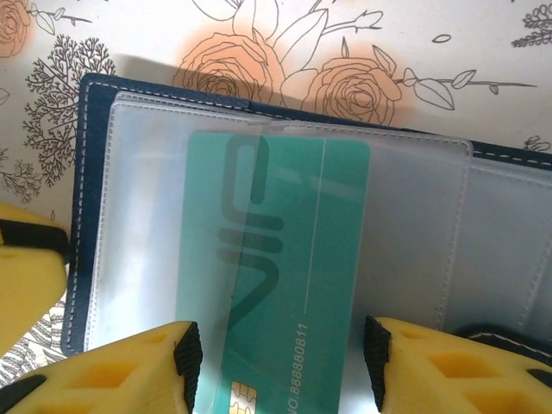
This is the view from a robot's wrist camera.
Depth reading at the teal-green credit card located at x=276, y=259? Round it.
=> 9 cm.
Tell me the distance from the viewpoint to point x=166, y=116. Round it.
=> 10 cm.
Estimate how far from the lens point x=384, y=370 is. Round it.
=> 8 cm.
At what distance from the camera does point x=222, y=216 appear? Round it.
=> 9 cm.
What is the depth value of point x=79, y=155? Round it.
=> 12 cm.
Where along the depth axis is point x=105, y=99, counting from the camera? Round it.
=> 11 cm.
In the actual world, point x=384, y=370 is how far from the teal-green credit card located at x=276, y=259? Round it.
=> 4 cm.
